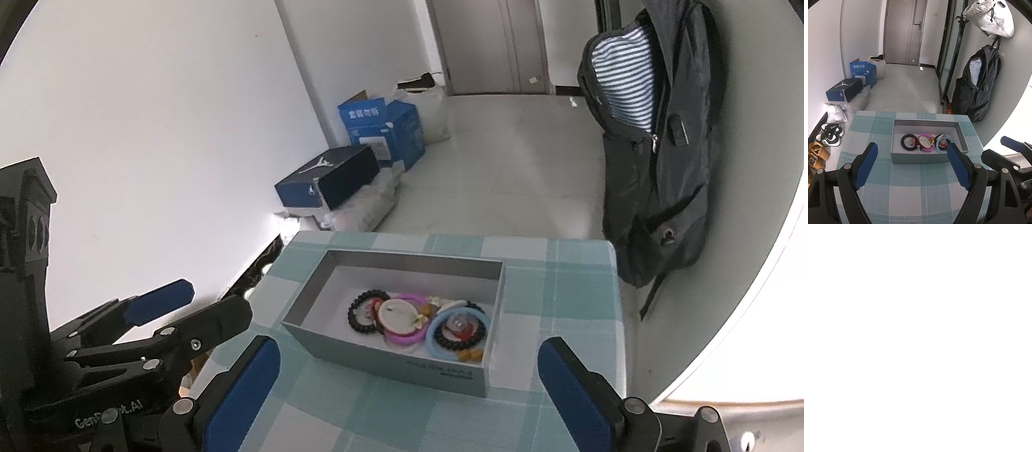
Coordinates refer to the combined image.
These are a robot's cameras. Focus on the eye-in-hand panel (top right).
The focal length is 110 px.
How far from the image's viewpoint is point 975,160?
269 mm

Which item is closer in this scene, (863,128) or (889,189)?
(889,189)

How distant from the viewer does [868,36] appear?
1.294m

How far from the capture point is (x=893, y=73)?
5.753ft

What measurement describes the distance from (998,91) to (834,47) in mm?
1380

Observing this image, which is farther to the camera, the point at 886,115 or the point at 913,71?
the point at 913,71

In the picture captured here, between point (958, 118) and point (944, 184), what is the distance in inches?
10.24

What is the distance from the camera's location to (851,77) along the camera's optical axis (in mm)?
1142

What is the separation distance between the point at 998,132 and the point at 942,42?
6.339 feet

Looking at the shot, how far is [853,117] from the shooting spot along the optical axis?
854mm

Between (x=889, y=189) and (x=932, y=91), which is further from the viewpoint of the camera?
(x=932, y=91)

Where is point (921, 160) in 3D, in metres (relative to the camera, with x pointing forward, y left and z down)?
(0.228, -0.005, 0.113)

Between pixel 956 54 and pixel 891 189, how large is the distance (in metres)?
1.022

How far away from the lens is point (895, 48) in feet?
6.727

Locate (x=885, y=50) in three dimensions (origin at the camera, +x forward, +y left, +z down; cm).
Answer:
(207.5, 78.1, -143.8)

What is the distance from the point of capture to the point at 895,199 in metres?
0.169

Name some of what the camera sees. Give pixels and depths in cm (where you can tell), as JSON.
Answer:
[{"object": "black bead bracelet", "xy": [909, 142]}, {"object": "light blue ring", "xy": [942, 144]}, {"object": "white disc", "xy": [925, 145], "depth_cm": 27.0}, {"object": "dark backpack", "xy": [979, 86], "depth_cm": 44.7}, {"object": "grey open box", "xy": [920, 157], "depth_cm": 21.7}, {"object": "teal checked tablecloth", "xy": [908, 187], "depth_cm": 19.5}]

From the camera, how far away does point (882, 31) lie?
171.4 centimetres
